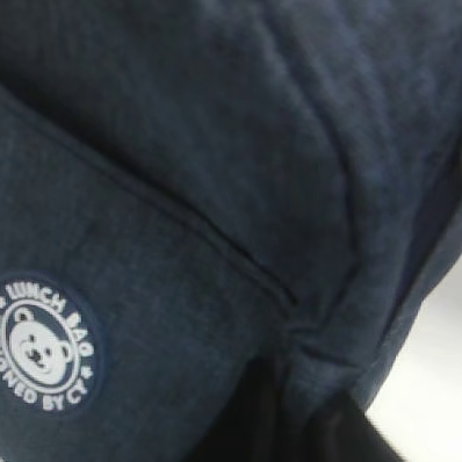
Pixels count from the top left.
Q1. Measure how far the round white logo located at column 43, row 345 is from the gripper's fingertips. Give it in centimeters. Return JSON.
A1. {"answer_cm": 6.0}

